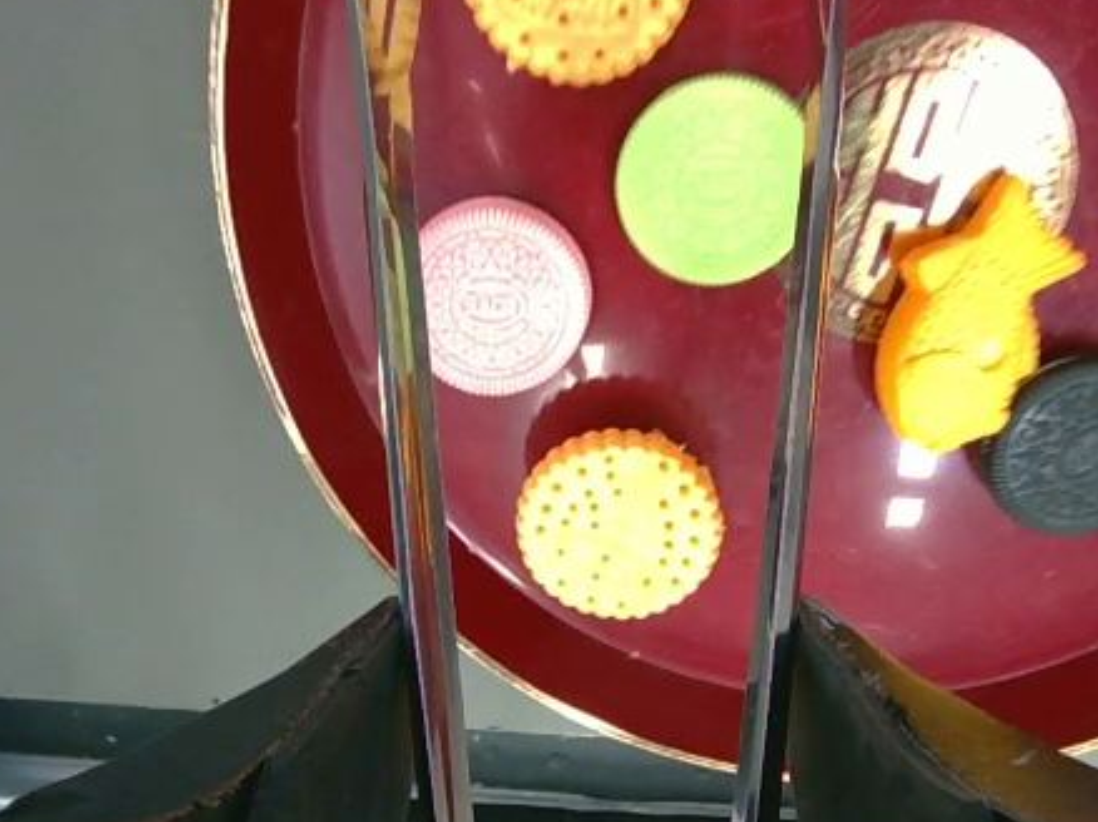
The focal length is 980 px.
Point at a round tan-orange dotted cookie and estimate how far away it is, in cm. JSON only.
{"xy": [620, 515], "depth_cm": 22.8}
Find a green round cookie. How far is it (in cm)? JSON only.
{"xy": [710, 161], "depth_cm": 21.1}
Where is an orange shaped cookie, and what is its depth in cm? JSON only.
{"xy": [961, 344], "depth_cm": 21.9}
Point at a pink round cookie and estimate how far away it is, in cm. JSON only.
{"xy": [505, 269], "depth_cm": 22.4}
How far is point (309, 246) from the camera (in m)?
0.226
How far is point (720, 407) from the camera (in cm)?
24.4
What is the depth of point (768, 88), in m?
0.207
